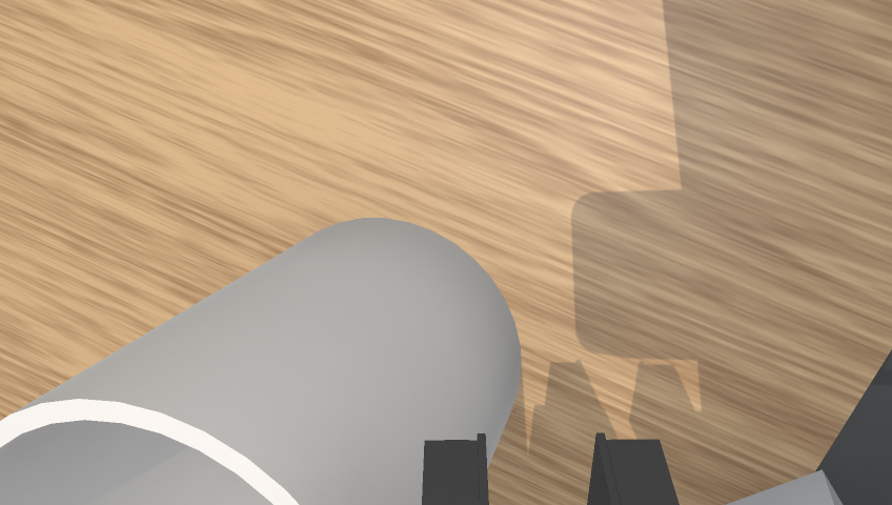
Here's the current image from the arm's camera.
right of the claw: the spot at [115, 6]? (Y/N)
N
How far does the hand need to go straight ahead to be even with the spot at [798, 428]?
5.8 centimetres
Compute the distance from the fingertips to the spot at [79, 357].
17.5 centimetres
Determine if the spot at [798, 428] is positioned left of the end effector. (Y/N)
N
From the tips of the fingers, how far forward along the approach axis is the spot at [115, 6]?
12.5 centimetres
